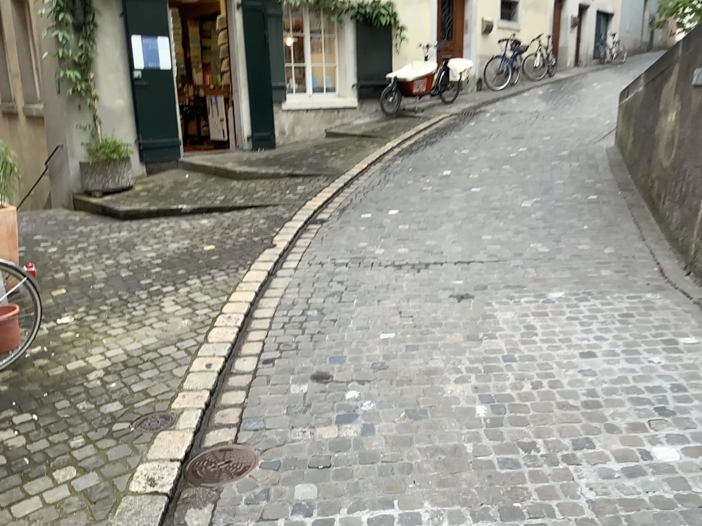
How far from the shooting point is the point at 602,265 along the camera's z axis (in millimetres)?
4950

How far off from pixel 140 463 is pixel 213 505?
16.4 inches

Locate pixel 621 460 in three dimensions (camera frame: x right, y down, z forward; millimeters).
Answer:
(1059, 776, 2640)

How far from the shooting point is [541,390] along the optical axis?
127 inches

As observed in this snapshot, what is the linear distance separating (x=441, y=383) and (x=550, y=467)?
32.8 inches

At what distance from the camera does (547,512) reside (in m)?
2.38

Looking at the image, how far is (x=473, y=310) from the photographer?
4.29 meters

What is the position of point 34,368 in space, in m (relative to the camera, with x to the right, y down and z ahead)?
(-1.74, 0.58, 3.78)

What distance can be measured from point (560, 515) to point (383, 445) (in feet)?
2.61

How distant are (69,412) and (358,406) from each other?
1.37 meters

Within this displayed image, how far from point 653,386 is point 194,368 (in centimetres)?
229

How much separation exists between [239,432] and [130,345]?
1252 mm

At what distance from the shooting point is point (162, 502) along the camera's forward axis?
8.30 feet

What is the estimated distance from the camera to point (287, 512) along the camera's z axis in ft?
8.13

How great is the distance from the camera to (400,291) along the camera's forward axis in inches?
186

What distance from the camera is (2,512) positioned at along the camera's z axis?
2509 millimetres

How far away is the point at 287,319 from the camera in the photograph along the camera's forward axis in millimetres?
4327

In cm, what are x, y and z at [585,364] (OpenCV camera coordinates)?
(120, 52, 346)
